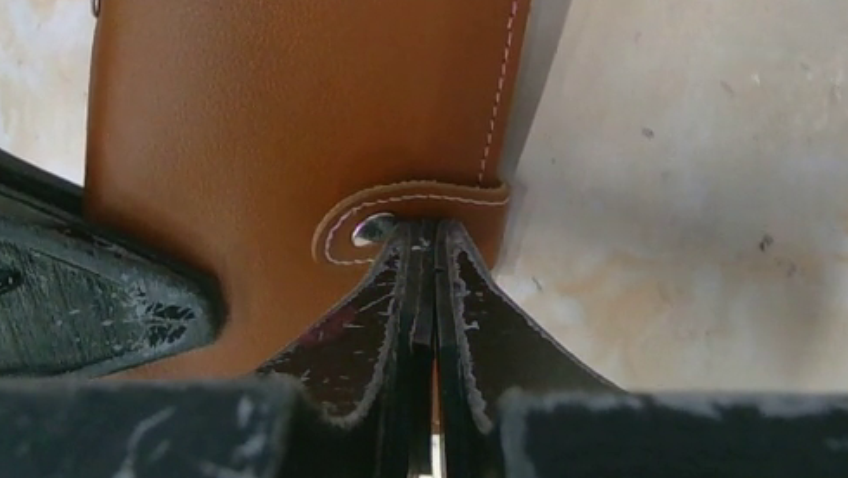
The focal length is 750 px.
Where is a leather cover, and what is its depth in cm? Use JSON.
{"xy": [307, 61], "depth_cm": 13.4}
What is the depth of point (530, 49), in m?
0.15
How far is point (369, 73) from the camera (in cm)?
13.6
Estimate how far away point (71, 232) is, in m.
0.13
